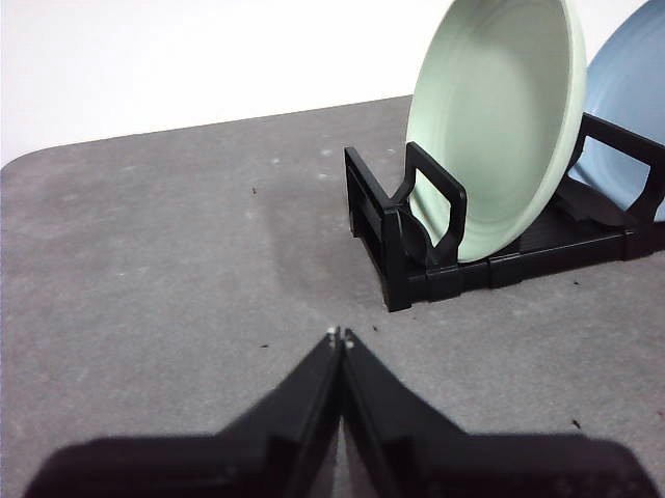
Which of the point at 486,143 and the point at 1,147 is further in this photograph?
the point at 1,147

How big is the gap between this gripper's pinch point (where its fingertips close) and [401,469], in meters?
0.072

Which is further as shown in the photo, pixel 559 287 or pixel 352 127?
pixel 352 127

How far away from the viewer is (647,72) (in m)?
0.403

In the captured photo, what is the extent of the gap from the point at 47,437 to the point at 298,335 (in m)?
0.150

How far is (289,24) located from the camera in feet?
2.254

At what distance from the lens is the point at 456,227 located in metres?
0.314

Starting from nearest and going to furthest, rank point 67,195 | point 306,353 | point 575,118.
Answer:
point 575,118 < point 306,353 < point 67,195

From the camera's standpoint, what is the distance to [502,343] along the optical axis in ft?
0.943

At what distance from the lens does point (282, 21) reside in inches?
26.91

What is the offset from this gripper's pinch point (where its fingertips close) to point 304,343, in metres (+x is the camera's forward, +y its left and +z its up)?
(0.170, 0.023, -0.034)

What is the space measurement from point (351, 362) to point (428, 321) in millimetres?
212

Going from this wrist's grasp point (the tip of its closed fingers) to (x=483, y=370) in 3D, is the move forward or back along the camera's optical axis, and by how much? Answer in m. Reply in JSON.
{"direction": "forward", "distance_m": 0.138}

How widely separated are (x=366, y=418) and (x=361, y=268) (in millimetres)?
287

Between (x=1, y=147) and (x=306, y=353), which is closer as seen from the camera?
(x=306, y=353)

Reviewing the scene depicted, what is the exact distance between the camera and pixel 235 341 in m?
0.310

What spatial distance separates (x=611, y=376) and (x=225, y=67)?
64.0cm

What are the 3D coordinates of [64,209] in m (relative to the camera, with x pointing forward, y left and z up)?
(0.513, 0.298, 0.044)

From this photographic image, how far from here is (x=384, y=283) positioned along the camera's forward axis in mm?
326

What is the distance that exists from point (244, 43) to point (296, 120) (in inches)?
5.20

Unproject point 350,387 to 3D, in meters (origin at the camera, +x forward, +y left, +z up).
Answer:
(0.100, -0.002, -0.029)

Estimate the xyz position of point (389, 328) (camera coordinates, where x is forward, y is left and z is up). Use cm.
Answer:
(30.8, -3.2, -5.2)

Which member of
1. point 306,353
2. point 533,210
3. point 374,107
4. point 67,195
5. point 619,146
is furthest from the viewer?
point 374,107

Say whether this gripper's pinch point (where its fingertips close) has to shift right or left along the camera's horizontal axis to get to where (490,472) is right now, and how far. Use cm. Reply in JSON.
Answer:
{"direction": "right", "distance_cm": 1.7}

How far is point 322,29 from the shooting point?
2.296 feet

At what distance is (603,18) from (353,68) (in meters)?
0.420

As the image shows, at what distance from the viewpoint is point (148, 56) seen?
2.212 feet
